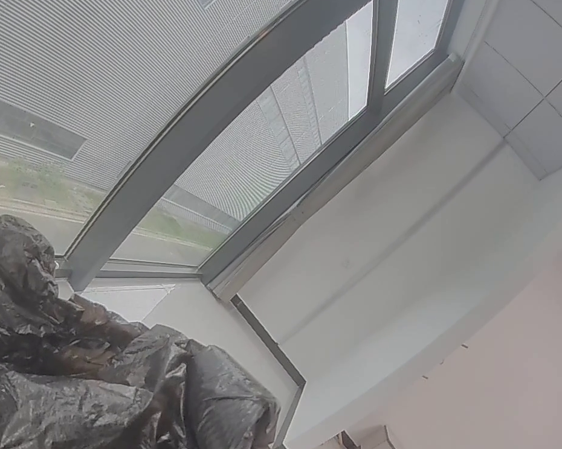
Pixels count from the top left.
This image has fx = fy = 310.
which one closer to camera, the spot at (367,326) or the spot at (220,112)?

It's the spot at (220,112).

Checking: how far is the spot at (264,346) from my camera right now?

The depth is 2.71 meters.

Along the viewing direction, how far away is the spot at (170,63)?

The depth is 1.02 meters.

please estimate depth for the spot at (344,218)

Looks like 2.83 meters.

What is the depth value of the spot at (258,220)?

About 2.65 meters.

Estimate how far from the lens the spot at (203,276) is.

2.65 meters, roughly.

